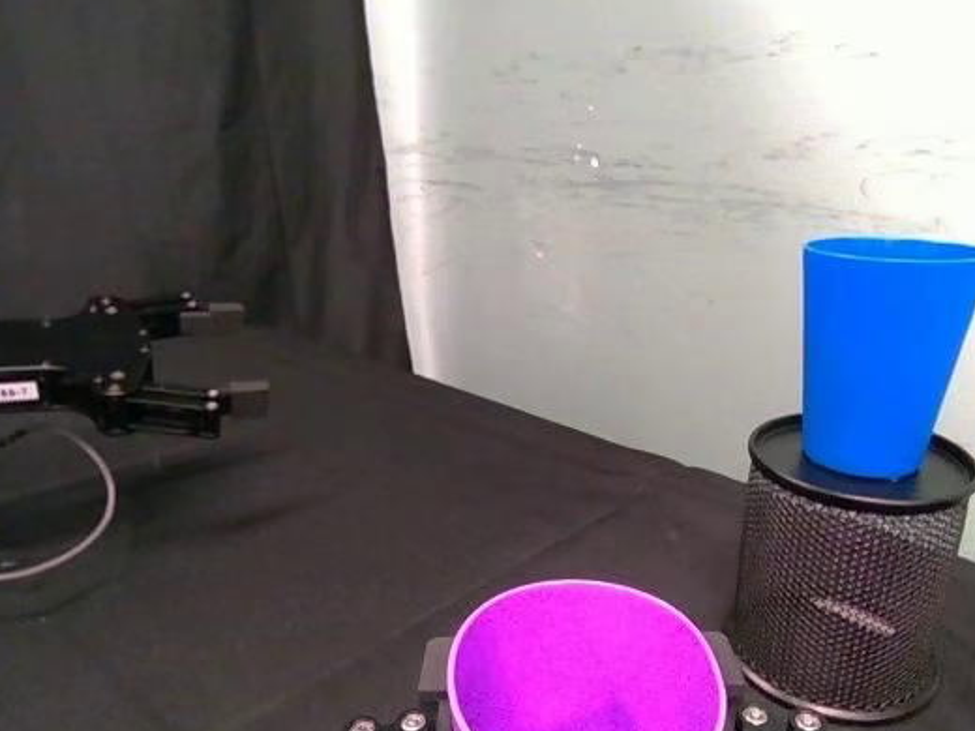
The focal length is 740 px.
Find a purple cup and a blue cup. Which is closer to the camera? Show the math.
Purple cup: pixel (585, 686), depth ≈ 16.7 cm
Blue cup: pixel (889, 302), depth ≈ 24.4 cm
Comparison: 16.7 < 24.4
Closer: purple cup
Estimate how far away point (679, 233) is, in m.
0.792
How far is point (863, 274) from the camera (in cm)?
24.5
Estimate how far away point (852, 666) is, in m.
0.278
